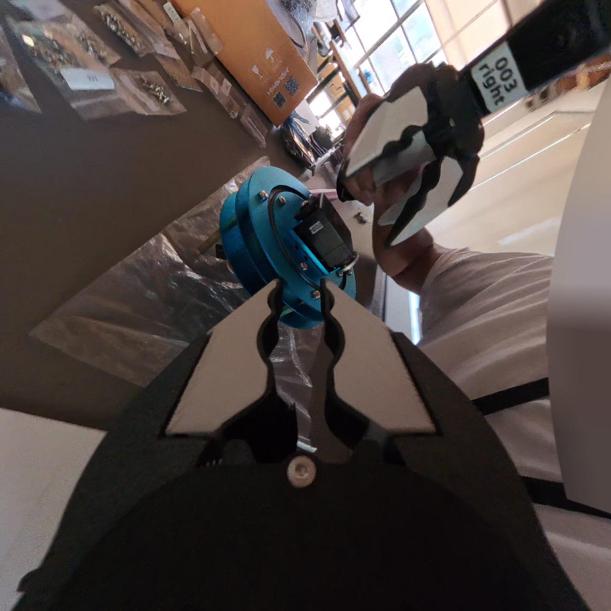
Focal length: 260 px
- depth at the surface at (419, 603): 4 cm
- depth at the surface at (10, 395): 10 cm
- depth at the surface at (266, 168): 18 cm
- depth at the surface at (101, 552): 4 cm
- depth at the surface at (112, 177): 17 cm
